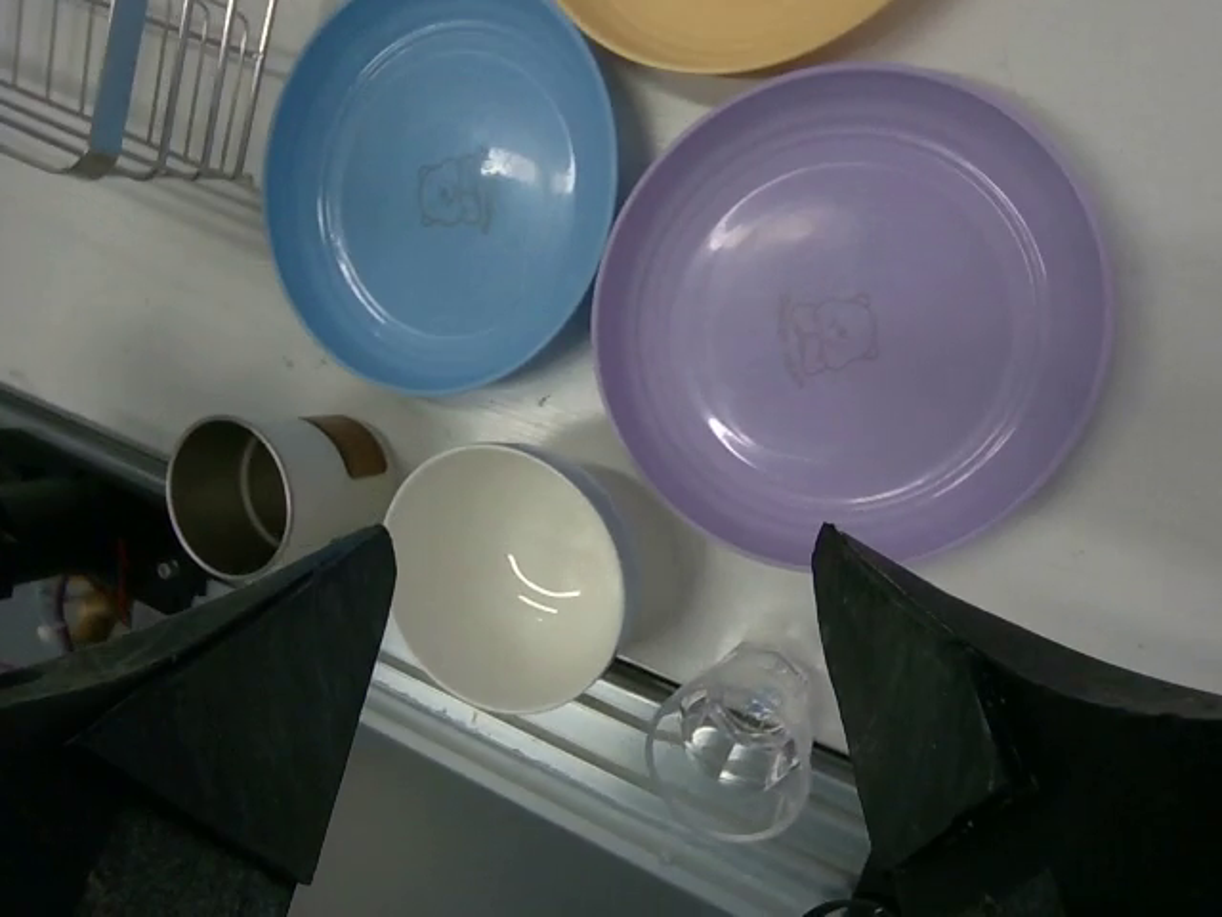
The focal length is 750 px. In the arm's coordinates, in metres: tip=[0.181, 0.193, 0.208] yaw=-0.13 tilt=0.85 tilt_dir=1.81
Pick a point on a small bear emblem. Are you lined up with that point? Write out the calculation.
Small bear emblem: pixel (829, 335)
Where the gripper would land, going straight down: (786, 454)
Error right in the picture ~ 0.016 m
Error up in the picture ~ 0.052 m
Picture right, in the arm's axes = (cos(yaw), sin(yaw)) = (cos(-0.13), sin(-0.13)) = (0.992, -0.130)
Picture up, in the arm's axes = (-sin(yaw), cos(yaw)) = (0.130, 0.992)
Move = error right * picture right + error up * picture up = 0.016 * (0.992, -0.130) + 0.052 * (0.130, 0.992) = (0.023, 0.050) m
New position = tip + move = (0.181, 0.193) + (0.023, 0.050) = (0.204, 0.243) m
Length of the move = sqrt(0.023**2 + 0.050**2) = 0.055 m
Lined up (within 0.02 m)? 0.055 >= 0.02, so no
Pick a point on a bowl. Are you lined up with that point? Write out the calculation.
Bowl: pixel (516, 587)
Where the gripper would land, going straight down: (786, 454)
Error right in the picture ~ -0.138 m
Error up in the picture ~ -0.076 m
Picture right, in the arm's axes = (cos(yaw), sin(yaw)) = (cos(-0.13), sin(-0.13)) = (0.992, -0.130)
Picture up, in the arm's axes = (-sin(yaw), cos(yaw)) = (0.130, 0.992)
Move = error right * picture right + error up * picture up = -0.138 * (0.992, -0.130) + (-0.076) * (0.130, 0.992) = (-0.147, -0.057) m
New position = tip + move = (0.181, 0.193) + (-0.147, -0.057) = (0.034, 0.136) m
Length of the move = sqrt((-0.147)**2 + (-0.057)**2) = 0.158 m
Lined up (within 0.02 m)? 0.158 >= 0.02, so no
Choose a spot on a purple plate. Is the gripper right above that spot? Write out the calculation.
Purple plate: pixel (854, 291)
Where the gripper would land, going straight down: (786, 454)
Error right in the picture ~ 0.026 m
Error up in the picture ~ 0.070 m
Picture right, in the arm's axes = (cos(yaw), sin(yaw)) = (cos(-0.13), sin(-0.13)) = (0.992, -0.130)
Picture up, in the arm's axes = (-sin(yaw), cos(yaw)) = (0.130, 0.992)
Move = error right * picture right + error up * picture up = 0.026 * (0.992, -0.130) + 0.070 * (0.130, 0.992) = (0.035, 0.066) m
New position = tip + move = (0.181, 0.193) + (0.035, 0.066) = (0.216, 0.259) m
Length of the move = sqrt(0.035**2 + 0.066**2) = 0.075 m
Lined up (within 0.02 m)? 0.075 >= 0.02, so no
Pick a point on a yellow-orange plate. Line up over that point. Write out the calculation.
Yellow-orange plate: pixel (694, 37)
Where the gripper would land, going straight down: (786, 454)
Error right in the picture ~ -0.043 m
Error up in the picture ~ 0.180 m
Picture right, in the arm's axes = (cos(yaw), sin(yaw)) = (cos(-0.13), sin(-0.13)) = (0.992, -0.130)
Picture up, in the arm's axes = (-sin(yaw), cos(yaw)) = (0.130, 0.992)
Move = error right * picture right + error up * picture up = -0.043 * (0.992, -0.130) + 0.180 * (0.130, 0.992) = (-0.019, 0.184) m
New position = tip + move = (0.181, 0.193) + (-0.019, 0.184) = (0.162, 0.377) m
Length of the move = sqrt((-0.019)**2 + 0.184**2) = 0.185 m
Lined up before moving (within 0.02 m)? 0.185 >= 0.02, so no
